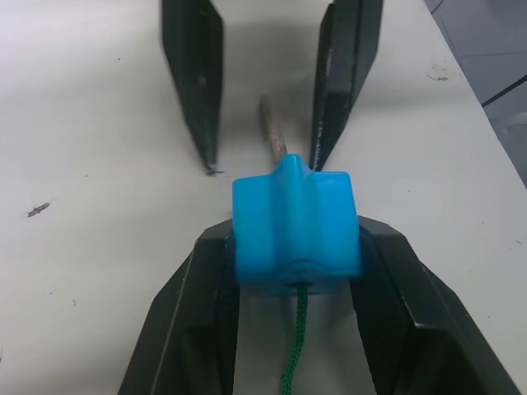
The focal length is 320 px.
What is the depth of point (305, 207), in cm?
7.5
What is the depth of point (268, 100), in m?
0.125
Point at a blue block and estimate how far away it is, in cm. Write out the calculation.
Pixel: (295, 221)
Opposite edges: (292, 154), (299, 282)
Size in the image = √((299 − 292)² + (282 − 154)²) = 128 px
Real size ≈ 3.0 cm
Depth = focal length × real size ÷ size in the image = 320 × 3.0 ÷ 128 = 7.5 cm
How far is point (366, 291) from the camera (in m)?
0.074
